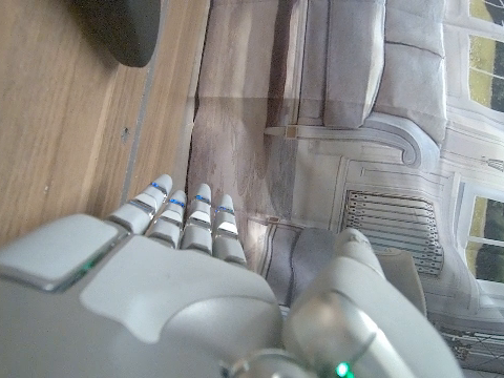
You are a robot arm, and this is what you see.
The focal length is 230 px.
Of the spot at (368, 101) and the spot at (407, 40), the spot at (407, 40) is higher.
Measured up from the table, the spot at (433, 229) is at 20.6 inches.
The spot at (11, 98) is 0.0 inches above the table.
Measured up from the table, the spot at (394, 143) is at 16.9 inches.
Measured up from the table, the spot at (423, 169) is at 19.6 inches.
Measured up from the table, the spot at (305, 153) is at 10.6 inches.
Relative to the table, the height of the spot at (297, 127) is 9.6 inches.
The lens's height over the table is 3.5 inches.
